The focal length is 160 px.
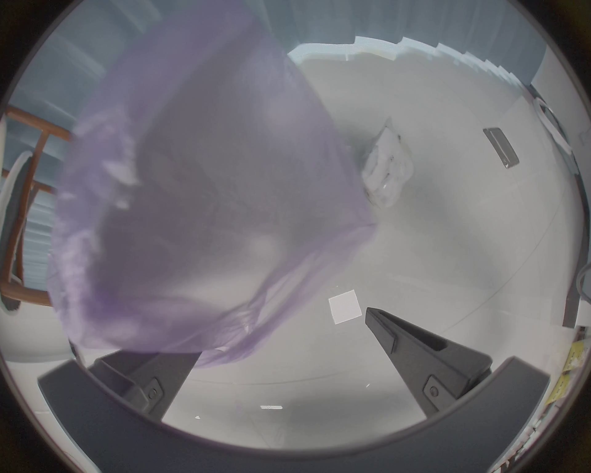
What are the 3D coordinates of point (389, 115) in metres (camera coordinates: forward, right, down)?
(0.247, 0.194, -0.246)

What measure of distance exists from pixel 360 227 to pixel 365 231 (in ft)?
0.04

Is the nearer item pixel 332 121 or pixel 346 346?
pixel 346 346

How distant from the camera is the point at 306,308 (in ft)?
0.77

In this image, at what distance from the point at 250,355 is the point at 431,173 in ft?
1.50

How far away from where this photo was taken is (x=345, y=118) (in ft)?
0.87

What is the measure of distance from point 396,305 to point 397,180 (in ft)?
0.61

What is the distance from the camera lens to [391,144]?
0.16m

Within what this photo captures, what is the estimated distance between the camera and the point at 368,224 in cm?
23.5

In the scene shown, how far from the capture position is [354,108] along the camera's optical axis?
10.36 inches

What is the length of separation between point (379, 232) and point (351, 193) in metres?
0.07

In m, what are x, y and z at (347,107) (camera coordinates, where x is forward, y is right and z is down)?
(0.266, 0.110, -0.267)

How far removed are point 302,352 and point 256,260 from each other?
166 millimetres

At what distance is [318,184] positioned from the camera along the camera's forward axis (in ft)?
0.78

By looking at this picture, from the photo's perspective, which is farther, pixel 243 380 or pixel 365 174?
pixel 243 380

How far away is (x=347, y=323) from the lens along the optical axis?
217mm

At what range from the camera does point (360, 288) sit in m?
0.22

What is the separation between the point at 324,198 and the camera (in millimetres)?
235

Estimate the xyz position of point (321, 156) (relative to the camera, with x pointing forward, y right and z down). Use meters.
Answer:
(0.243, 0.044, -0.131)

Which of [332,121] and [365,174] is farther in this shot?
[332,121]

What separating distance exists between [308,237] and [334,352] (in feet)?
0.61
